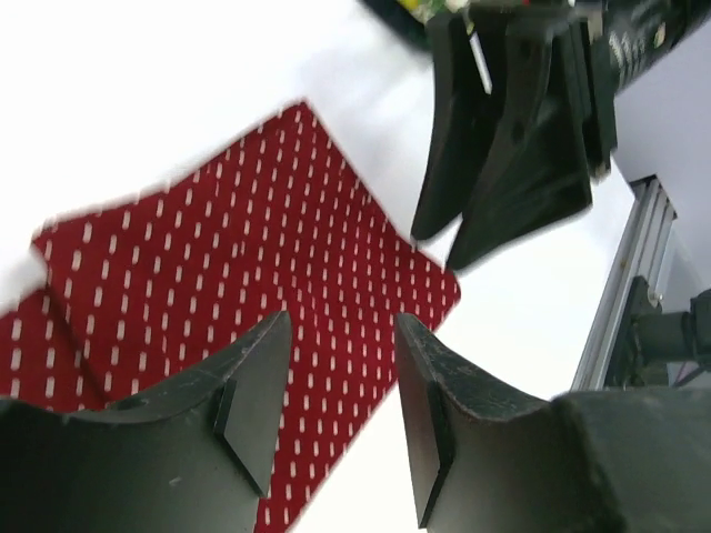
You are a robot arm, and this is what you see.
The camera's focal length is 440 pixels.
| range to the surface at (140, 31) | 26.8cm. |
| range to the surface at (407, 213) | 37.1cm. |
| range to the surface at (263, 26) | 32.5cm. |
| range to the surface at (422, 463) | 10.0cm. |
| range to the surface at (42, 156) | 22.2cm. |
